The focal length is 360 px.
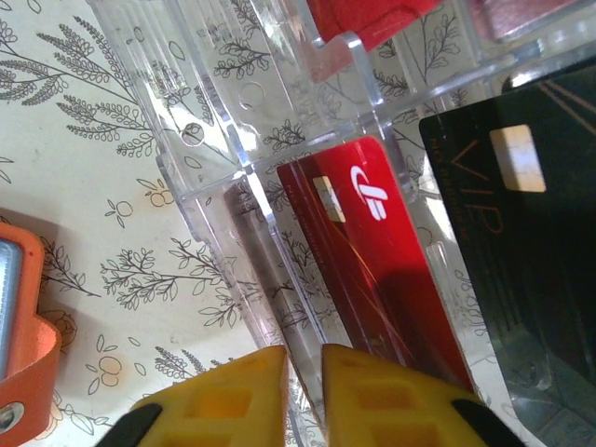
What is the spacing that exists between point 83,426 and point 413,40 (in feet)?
0.64

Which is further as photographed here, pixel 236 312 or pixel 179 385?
pixel 236 312

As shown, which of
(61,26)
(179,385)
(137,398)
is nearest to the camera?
(179,385)

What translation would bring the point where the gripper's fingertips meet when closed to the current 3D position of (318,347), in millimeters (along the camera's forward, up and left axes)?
(50, -13, -6)

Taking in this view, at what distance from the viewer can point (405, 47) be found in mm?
121

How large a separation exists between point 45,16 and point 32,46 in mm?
11

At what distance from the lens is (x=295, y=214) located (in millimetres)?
130

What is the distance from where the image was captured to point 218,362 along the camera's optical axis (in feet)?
0.47

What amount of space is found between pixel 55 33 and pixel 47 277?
0.284 ft

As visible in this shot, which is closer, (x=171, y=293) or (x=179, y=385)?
(x=179, y=385)

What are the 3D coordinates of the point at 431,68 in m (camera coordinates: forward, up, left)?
(0.122, 0.052, -0.044)

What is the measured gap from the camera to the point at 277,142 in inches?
5.01

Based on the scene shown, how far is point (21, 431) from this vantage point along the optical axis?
0.12 meters

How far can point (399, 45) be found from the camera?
0.12m

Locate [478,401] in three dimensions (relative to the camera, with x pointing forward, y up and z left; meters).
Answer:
(0.063, -0.031, -0.031)

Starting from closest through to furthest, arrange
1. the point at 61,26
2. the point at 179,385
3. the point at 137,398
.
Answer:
the point at 179,385 < the point at 61,26 < the point at 137,398

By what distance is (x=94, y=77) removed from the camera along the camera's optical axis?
0.400ft

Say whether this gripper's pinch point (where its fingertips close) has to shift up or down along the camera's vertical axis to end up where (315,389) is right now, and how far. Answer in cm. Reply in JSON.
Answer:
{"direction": "down", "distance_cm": 3.2}

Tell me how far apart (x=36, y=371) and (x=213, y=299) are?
60mm

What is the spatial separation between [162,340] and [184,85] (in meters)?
0.10

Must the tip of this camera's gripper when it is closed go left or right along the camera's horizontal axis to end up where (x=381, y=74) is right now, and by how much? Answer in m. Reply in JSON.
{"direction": "right", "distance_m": 0.026}

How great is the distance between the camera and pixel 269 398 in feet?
0.21

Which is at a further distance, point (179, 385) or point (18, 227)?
point (18, 227)

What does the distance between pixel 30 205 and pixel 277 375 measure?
11.6cm

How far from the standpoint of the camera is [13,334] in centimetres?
12.5

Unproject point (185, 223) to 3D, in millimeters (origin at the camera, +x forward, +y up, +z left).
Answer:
(133, 0, 42)

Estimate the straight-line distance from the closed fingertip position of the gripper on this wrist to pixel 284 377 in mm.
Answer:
20
